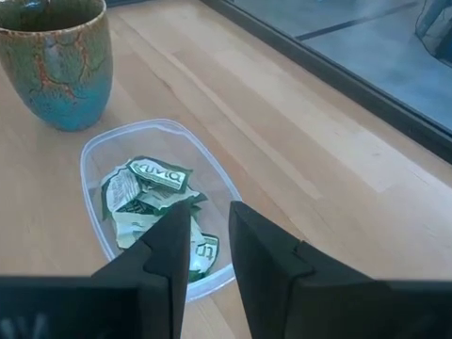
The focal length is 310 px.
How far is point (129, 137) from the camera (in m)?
0.264
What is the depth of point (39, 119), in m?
0.330
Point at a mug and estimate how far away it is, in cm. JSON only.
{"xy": [49, 56], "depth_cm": 23.5}
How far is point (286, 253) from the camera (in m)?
0.068
